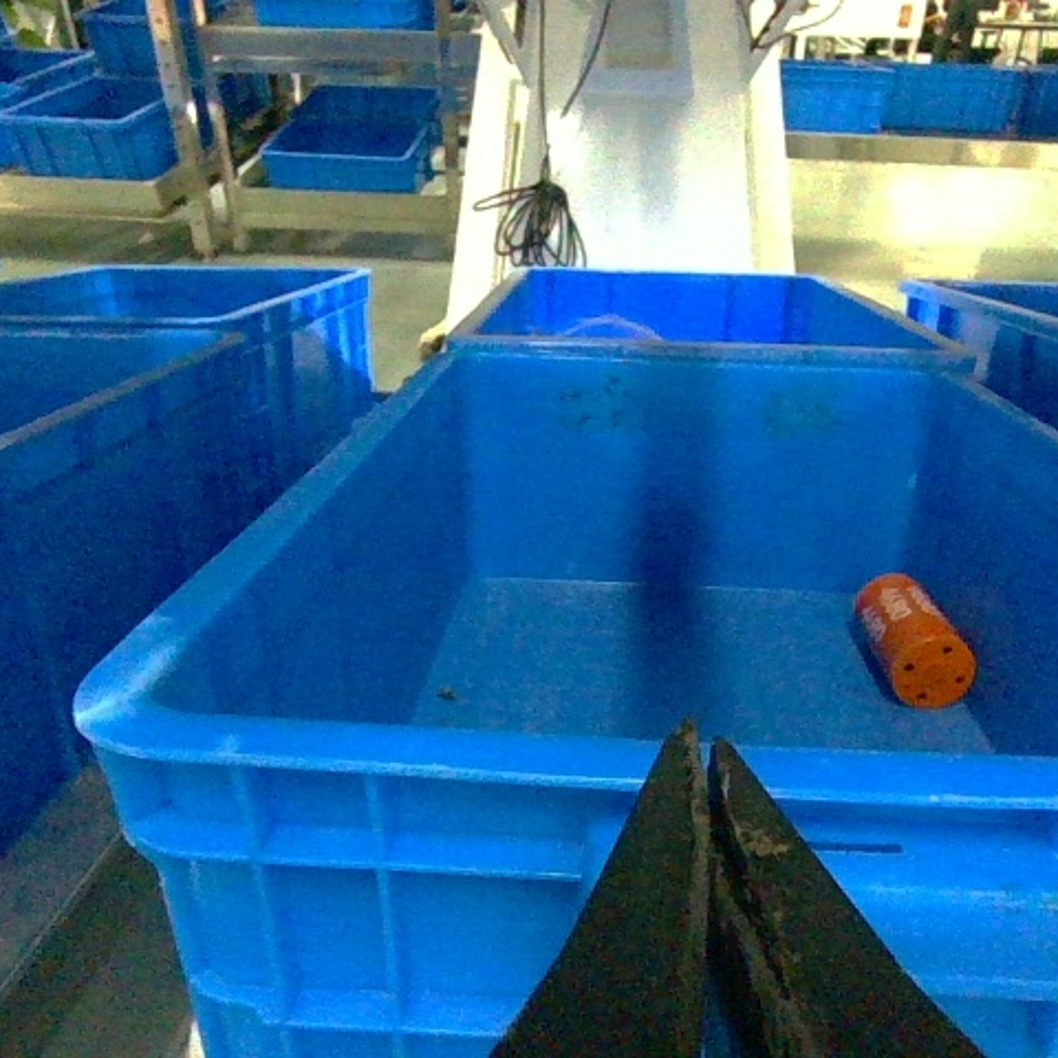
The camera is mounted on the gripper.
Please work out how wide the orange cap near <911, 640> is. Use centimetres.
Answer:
4.5 centimetres.
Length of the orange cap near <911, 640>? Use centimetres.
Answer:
8.6 centimetres.
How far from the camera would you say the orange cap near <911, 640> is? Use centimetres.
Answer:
47.1 centimetres.
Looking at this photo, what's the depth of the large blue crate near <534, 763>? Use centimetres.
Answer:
16.6 centimetres.
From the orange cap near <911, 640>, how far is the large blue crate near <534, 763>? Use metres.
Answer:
0.354 metres.
